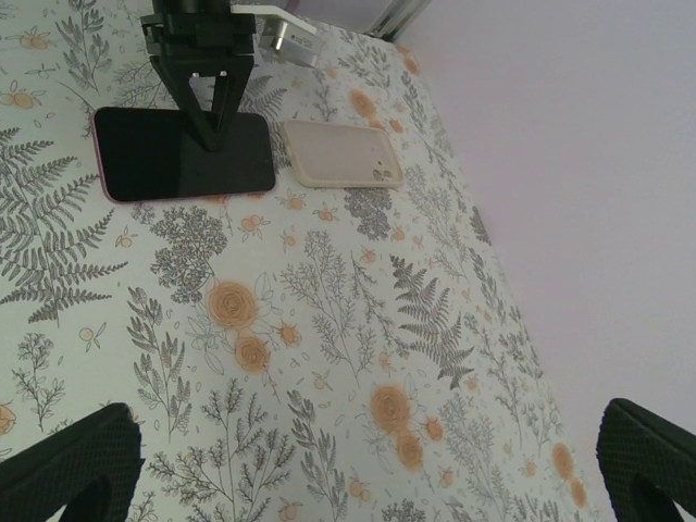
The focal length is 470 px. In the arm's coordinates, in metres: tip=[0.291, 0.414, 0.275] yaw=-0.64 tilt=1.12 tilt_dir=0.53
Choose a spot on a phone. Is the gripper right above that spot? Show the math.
Phone: pixel (159, 165)
Where the gripper would land: (105, 499)
Offset right in the picture ≈ -0.028 m (as if seen from straight overhead; perspective puts the point's pixel right of the landing spot)
Offset up in the picture ≈ 0.233 m
Picture right, in the arm's axes = (cos(yaw), sin(yaw)) = (cos(-0.64), sin(-0.64)) = (0.802, -0.597)
Picture up, in the arm's axes = (-sin(yaw), cos(yaw)) = (0.597, 0.802)
Move = offset right × picture right + offset up × picture up = -0.028 × (0.802, -0.597) + 0.233 × (0.597, 0.802) = (0.117, 0.204) m
New position = tip + move = (0.291, 0.414) + (0.117, 0.204) = (0.408, 0.618) m
Distance to move = √(0.117² + 0.204²) = 0.235 m
Lined up (within 0.02 m)? 0.235 ≥ 0.02, so no
